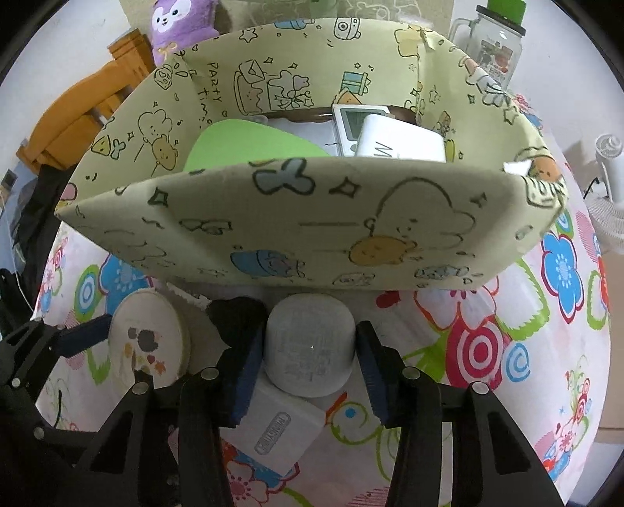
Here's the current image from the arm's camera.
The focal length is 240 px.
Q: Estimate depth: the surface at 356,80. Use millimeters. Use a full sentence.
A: In camera coordinates, the surface at 356,80 has a depth of 132 millimeters.
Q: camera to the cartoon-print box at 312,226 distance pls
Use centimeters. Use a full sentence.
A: Along the camera's viewing axis, the cartoon-print box at 312,226 is 5.8 centimeters out.
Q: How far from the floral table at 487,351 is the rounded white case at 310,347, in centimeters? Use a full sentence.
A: The distance from the rounded white case at 310,347 to the floral table at 487,351 is 11.1 centimeters.
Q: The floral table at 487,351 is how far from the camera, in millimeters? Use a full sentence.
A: In camera coordinates, the floral table at 487,351 has a depth of 112 millimeters.
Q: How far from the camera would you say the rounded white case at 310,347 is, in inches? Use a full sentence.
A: From the viewpoint of this photo, the rounded white case at 310,347 is 4.1 inches away.
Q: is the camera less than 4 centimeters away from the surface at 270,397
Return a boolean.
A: False
